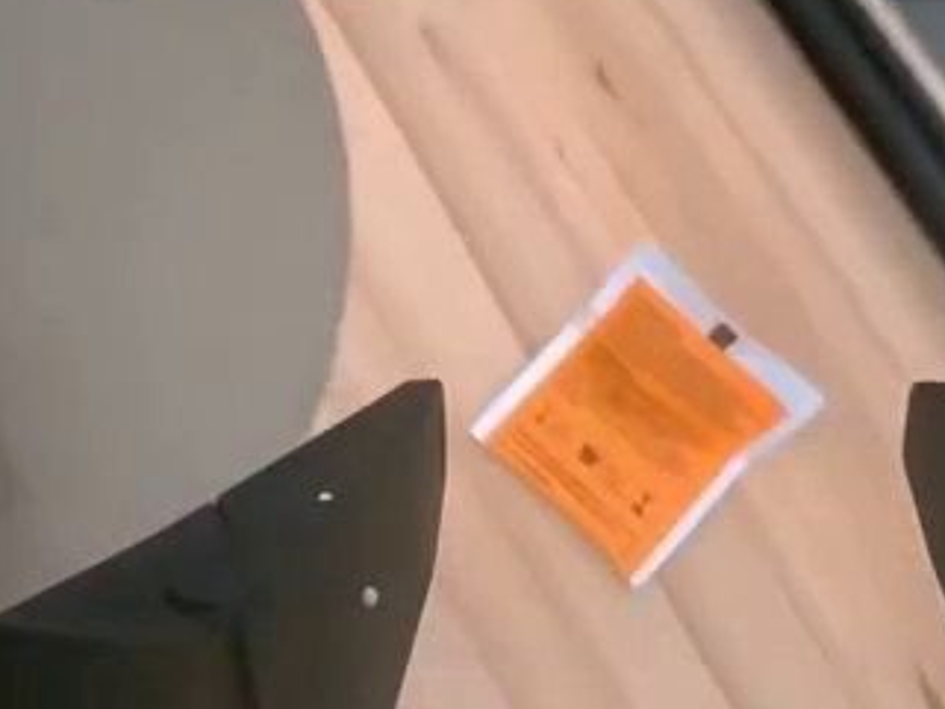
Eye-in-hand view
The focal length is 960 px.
### Determine the physical width of the orange tea packet. Give it in metres. Leave out the unit.
0.071

### How far is the orange tea packet from me, looking through this camera (metres)? Leave out the unit.
0.278

